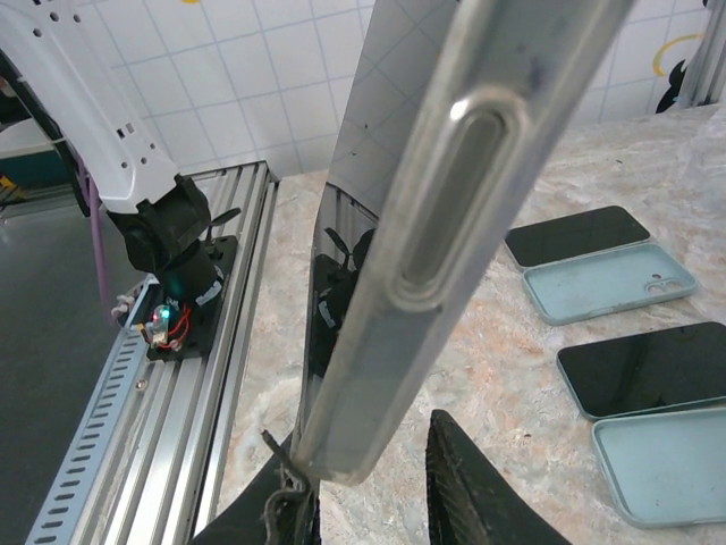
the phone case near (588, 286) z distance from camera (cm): 44.6
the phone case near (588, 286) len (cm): 15.5
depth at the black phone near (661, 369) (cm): 35.9
